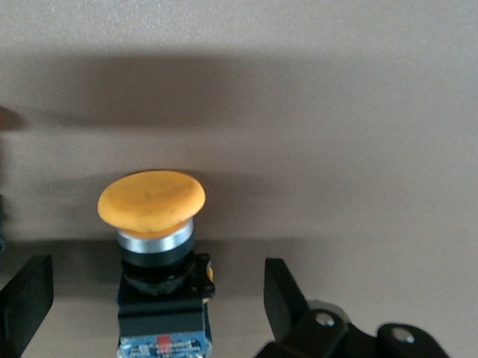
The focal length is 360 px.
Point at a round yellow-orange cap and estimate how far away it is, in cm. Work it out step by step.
Location: (147, 203)
Edge pixels: (107, 223), (195, 179)
Size in the image = √((195 - 107)² + (223 - 179)²) = 98 px
Physical size ≈ 3.6 cm
Distance from the camera = focal length · physical size / size in the image = 360 · 3.6 / 98 = 13.2 cm
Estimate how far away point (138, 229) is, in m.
0.12
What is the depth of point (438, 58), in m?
0.14
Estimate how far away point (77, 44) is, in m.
0.14
